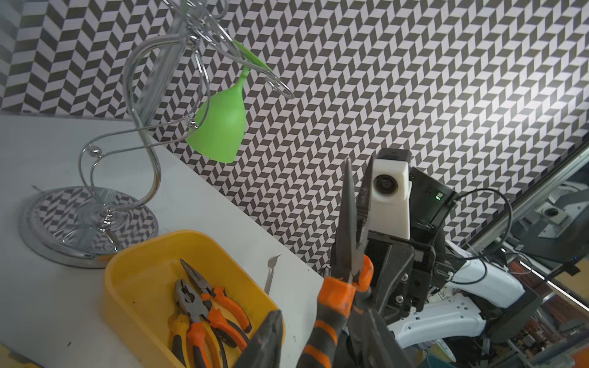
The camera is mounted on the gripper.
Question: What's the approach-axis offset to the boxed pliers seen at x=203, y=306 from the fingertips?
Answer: ~15.4 cm

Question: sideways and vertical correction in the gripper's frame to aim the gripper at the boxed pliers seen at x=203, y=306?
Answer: left: 17.0 cm and down: 20.2 cm

